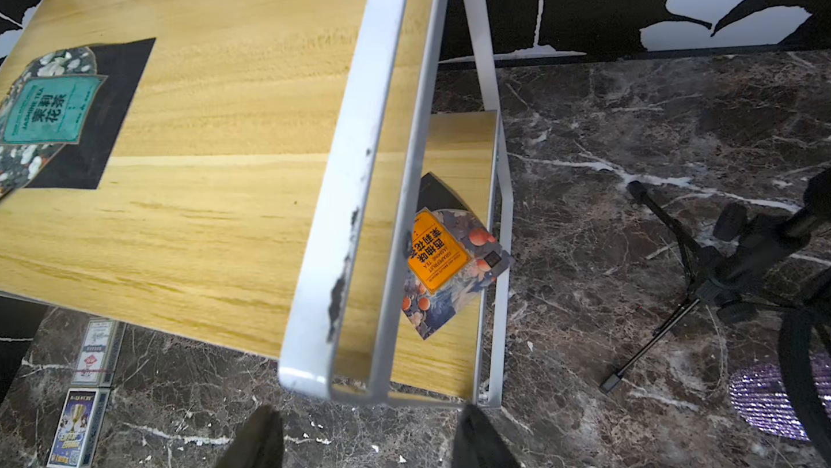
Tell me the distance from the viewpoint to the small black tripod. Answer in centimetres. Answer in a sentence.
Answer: Looking through the camera, the small black tripod is about 28.1 cm away.
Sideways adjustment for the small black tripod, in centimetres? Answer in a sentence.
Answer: I need to move sideways to line up with the small black tripod, and the move is 25.8 cm right.
